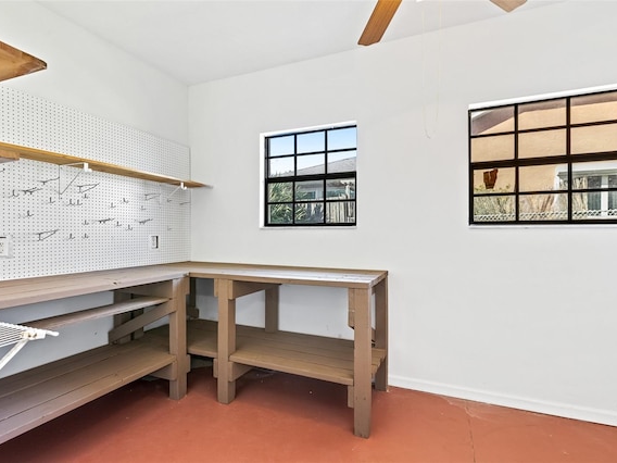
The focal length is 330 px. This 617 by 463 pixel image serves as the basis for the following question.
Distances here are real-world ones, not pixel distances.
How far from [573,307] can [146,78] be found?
378 cm

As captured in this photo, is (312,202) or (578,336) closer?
(578,336)

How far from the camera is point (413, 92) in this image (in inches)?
97.8

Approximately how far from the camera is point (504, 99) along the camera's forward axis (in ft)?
7.43

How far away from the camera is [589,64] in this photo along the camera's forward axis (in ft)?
6.74

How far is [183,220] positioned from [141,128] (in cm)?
92

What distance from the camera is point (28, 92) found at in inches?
85.0

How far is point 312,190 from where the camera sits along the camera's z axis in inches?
119

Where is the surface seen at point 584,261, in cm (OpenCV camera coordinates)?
(180, 19, 208)

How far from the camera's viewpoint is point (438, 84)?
2413 mm

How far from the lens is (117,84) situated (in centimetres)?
272

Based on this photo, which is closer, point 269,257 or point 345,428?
point 345,428

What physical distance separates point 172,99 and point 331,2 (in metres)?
1.83

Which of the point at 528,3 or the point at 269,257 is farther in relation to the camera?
the point at 269,257

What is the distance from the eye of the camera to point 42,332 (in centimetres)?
120

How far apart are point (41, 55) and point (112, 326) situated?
2010 millimetres

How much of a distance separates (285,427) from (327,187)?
1.89 meters

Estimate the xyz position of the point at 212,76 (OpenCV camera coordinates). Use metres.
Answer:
(-0.93, -1.50, 3.19)

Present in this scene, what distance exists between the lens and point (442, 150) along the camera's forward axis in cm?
240

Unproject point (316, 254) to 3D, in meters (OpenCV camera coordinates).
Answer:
(0.07, 0.20, 2.83)

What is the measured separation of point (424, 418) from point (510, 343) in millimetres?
796
